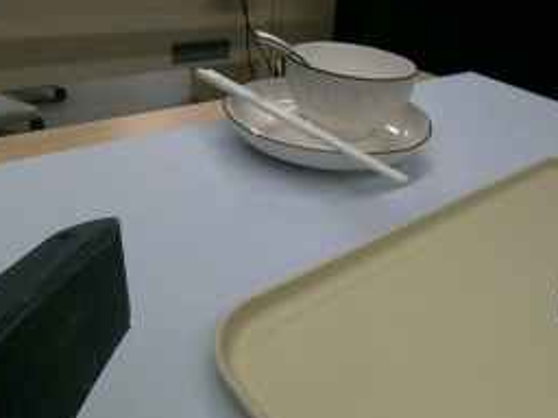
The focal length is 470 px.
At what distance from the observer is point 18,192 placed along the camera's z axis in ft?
1.033

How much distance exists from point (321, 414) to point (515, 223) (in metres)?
0.215

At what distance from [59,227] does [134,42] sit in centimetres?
123.1

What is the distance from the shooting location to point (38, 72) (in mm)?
1269

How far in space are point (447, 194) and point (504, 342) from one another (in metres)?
0.150

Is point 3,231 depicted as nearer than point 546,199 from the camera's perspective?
Yes

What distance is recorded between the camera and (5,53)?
47.26 inches

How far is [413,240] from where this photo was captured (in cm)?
29.4

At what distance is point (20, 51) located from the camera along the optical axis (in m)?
1.218

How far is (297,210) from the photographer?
1.060 ft

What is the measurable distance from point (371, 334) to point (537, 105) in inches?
18.65

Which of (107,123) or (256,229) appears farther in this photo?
(107,123)

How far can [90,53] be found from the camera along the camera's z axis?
1321 mm

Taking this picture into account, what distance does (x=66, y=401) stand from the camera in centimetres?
7.0

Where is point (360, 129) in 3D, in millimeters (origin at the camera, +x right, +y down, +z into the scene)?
(68, -67, 392)

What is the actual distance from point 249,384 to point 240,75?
1.536m

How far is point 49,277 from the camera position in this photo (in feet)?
0.219

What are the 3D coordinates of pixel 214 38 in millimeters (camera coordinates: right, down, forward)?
(-204, -547, 1506)

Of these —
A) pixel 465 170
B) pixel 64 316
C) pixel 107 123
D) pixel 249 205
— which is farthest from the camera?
pixel 107 123

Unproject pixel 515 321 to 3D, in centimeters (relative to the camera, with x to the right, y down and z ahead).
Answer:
(12.4, 5.9, 24.3)

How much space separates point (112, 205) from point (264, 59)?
1423mm

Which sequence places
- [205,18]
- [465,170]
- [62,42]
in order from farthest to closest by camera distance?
[205,18] > [62,42] > [465,170]
